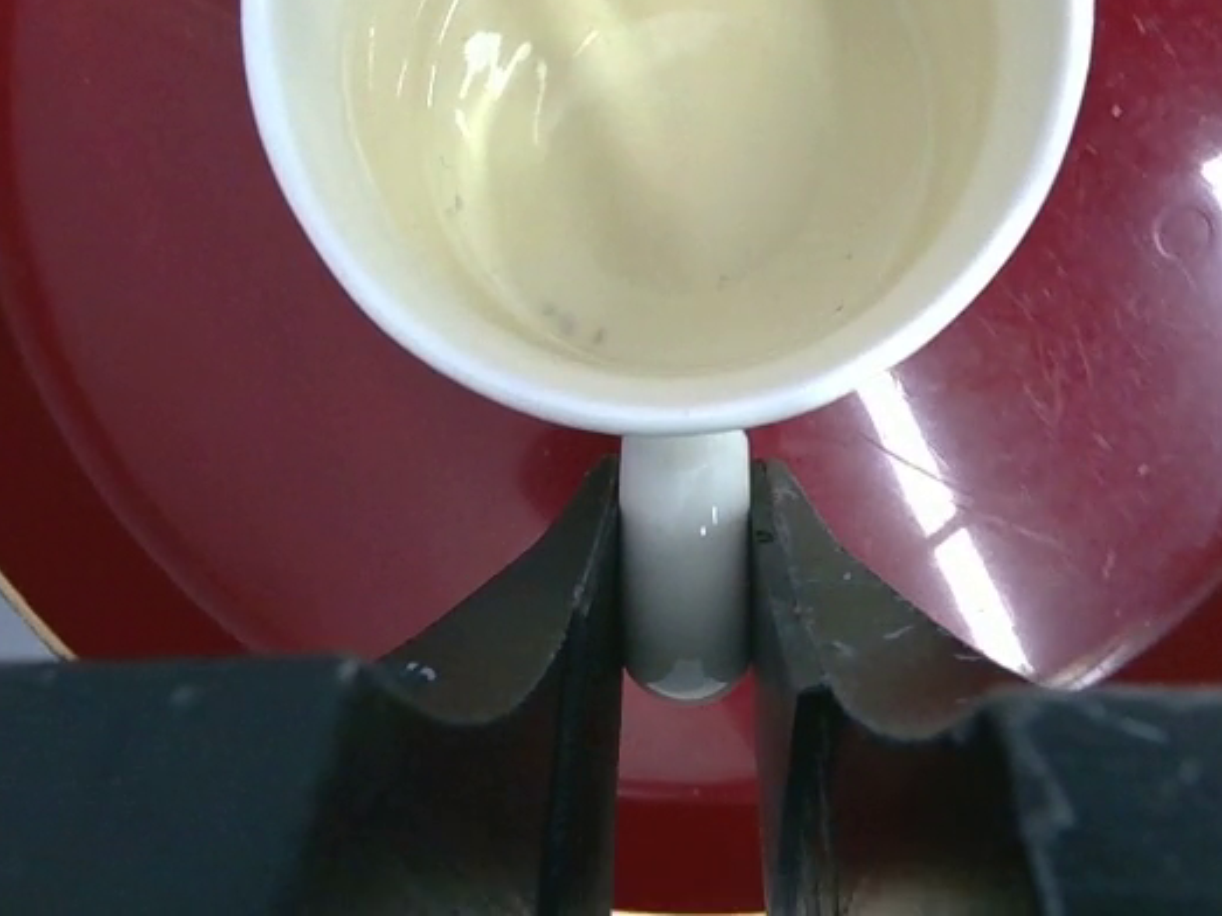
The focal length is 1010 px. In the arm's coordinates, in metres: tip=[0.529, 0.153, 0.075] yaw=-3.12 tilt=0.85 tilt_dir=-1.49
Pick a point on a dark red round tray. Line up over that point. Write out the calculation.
Dark red round tray: at (1146, 473)
Where the gripper would land: (692, 486)
Offset right in the picture ≈ 0.084 m
Offset up in the picture ≈ -0.003 m
Picture right, in the arm's axes = (cos(yaw), sin(yaw)) = (cos(-3.12), sin(-3.12)) = (-1.000, -0.022)
Picture up, in the arm's axes = (-sin(yaw), cos(yaw)) = (0.022, -1.000)
Move = offset right × picture right + offset up × picture up = 0.084 × (-1.000, -0.022) + (-0.003) × (0.022, -1.000) = (-0.084, 0.001) m
Target = tip + move = (0.529, 0.153) + (-0.084, 0.001) = (0.445, 0.154) m
Length of the move = √((-0.084)² + 0.001²) = 0.084 m
Already lined up (within 0.02 m)? 0.084 ≥ 0.02, so no
